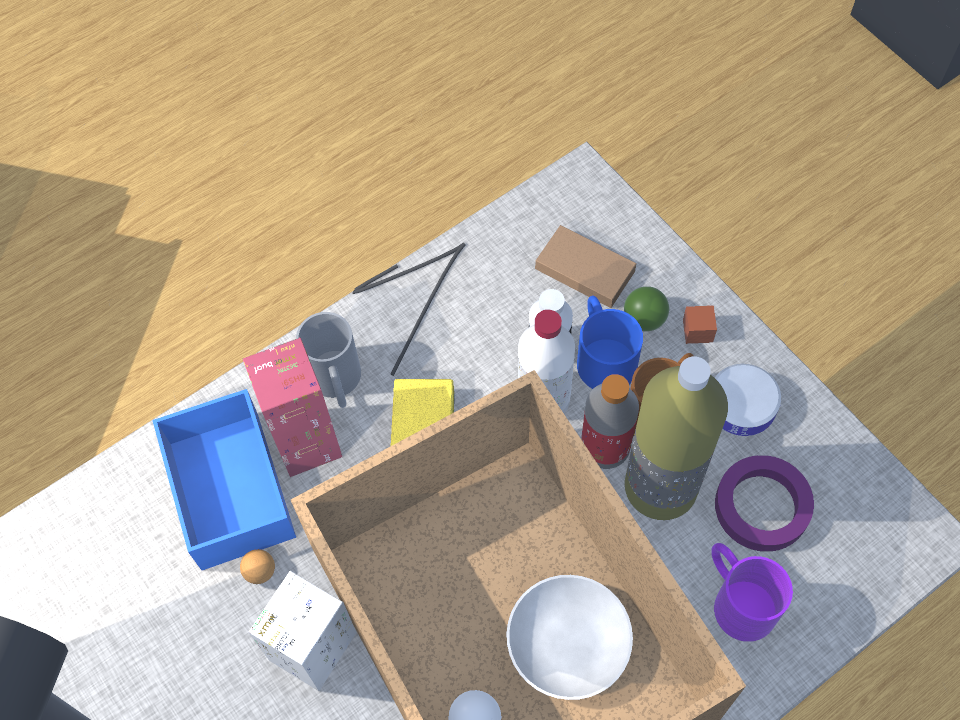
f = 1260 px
Prompt: Is the distance from the camera to the spot at (570,114) smaller than the distance from the camera to the bin at (223,480)? Format: JSON
Response: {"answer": false}

Prompt: what depth is the spot at (456,447) at
(Unit: metres) Format: JSON
Response: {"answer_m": 1.42}

Prompt: the depth at the bowl at (569,637)? (Unit: metres) Format: JSON
Response: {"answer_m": 1.42}

Prompt: From the camera's point of view, which is nearer: the spot at (752,185) or the spot at (640,513)? Format: JSON
Response: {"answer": "spot at (640,513)"}

Prompt: What's the distance to the ball at (257,566) from the camera position? (Unit: metres) Format: JSON
Response: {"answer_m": 1.43}

Prompt: Distance from the bin at (223,480) to the ball at (257,566)? (Unit: metres) Format: JSON
Response: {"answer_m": 0.14}

Prompt: So how far away from us is the spot at (349,233) in this picture? (Unit: metres) Format: JSON
Response: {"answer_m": 2.59}

